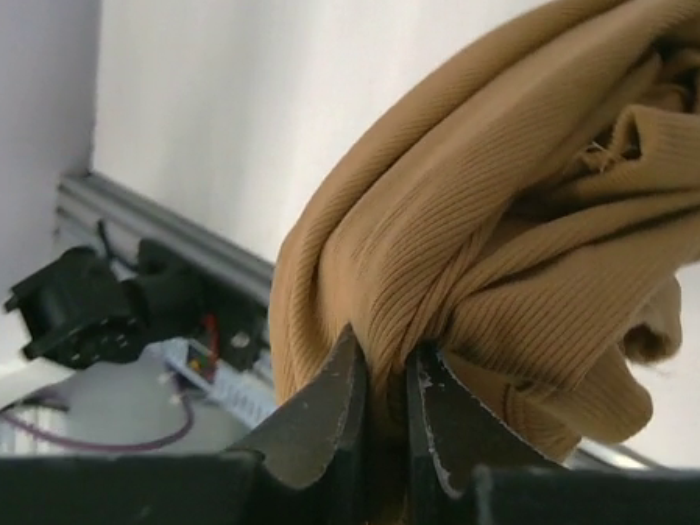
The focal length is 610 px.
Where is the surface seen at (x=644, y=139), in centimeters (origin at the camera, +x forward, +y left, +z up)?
(12.2, -6.2, 2.6)

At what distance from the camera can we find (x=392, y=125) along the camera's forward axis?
139 millimetres

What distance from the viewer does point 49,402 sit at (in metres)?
0.786

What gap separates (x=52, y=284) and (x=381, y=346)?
0.438m

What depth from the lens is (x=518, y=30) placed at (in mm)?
141

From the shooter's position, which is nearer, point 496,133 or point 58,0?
point 496,133

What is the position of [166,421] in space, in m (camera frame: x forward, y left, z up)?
(0.674, 0.195, -0.169)

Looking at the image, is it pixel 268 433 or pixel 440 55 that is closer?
pixel 268 433

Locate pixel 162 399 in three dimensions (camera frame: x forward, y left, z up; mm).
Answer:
(673, 197, -146)

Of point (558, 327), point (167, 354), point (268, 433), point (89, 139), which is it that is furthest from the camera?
point (89, 139)

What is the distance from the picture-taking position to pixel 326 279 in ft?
0.460

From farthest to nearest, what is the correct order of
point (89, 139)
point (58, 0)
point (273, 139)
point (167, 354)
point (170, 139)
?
point (89, 139) → point (58, 0) → point (167, 354) → point (170, 139) → point (273, 139)

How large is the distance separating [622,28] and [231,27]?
0.447 meters

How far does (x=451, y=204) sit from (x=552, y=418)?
53 millimetres

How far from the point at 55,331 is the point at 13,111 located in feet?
1.255

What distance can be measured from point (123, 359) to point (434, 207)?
0.464 m

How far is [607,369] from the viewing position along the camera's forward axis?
0.131 m

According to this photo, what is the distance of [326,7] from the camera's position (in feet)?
1.456

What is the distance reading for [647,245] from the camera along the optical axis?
0.124 meters

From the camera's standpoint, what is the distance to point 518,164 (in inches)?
4.79

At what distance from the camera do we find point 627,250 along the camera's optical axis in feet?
0.406

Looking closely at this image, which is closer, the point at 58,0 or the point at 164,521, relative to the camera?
the point at 164,521

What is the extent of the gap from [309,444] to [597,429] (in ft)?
0.283
